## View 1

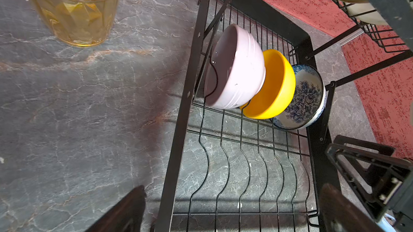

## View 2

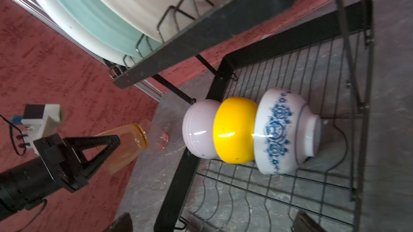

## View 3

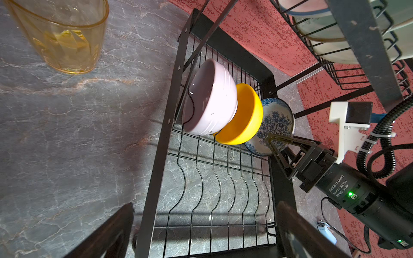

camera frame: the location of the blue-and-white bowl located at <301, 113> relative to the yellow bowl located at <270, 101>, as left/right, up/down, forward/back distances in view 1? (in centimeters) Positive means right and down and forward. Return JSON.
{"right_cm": 7.9, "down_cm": 2.5, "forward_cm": 8.7}

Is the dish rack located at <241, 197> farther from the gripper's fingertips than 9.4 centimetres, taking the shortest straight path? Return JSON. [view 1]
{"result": true}

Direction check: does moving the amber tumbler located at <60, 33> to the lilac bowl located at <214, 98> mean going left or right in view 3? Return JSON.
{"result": "right"}

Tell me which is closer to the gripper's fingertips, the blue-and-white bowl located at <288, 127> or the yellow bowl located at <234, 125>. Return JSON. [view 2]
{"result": "blue-and-white bowl"}

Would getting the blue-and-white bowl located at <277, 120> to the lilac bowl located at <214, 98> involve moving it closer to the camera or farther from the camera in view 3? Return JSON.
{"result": "closer"}

